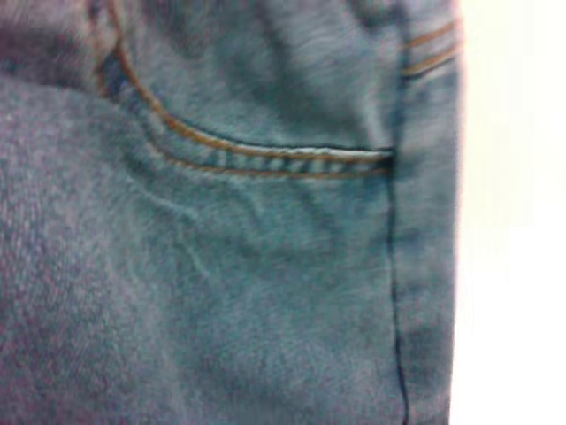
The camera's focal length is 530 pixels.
Q: If you measured straight from pixel (546, 380) to pixel (489, 61) with a ruler, what would you get?
A: 178 mm.
Q: How far away from the viewer does pixel (489, 61) sit?
A: 262 mm.
Q: Depth to pixel (487, 405), please.
A: 297 mm.
Q: Depth estimate for pixel (500, 29), please.
A: 253 mm.
Q: Pixel (528, 97) and pixel (546, 380): how much farther off is the second one?
A: 40 mm.
Q: How far does the camera sit from pixel (525, 167)?
A: 279 mm.
Q: Is pixel (539, 199) less than 700 mm out from the lens? Answer yes or no.
A: Yes.
